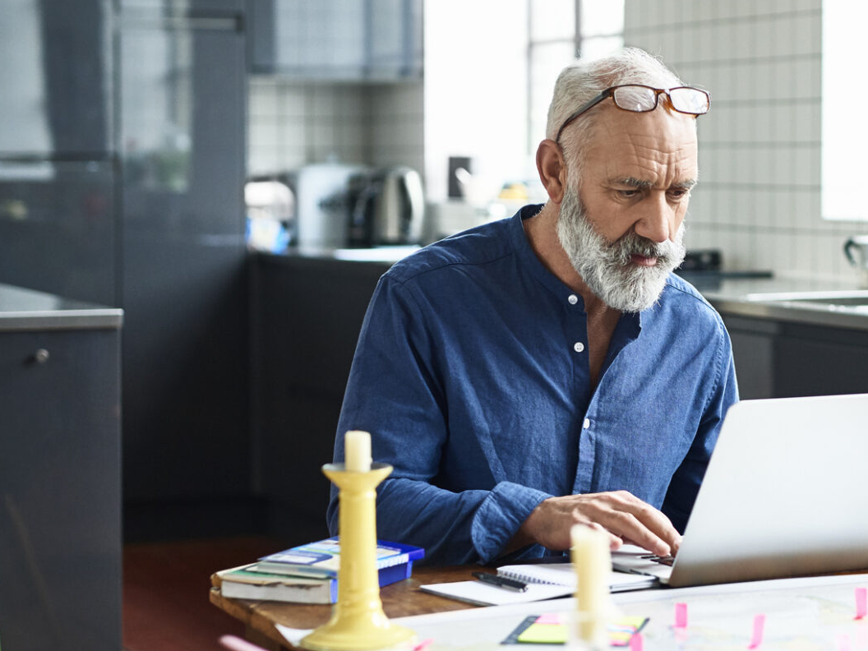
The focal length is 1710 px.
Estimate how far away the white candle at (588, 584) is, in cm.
121.1
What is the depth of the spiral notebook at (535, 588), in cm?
169.1
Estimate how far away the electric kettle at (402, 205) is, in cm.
575.0
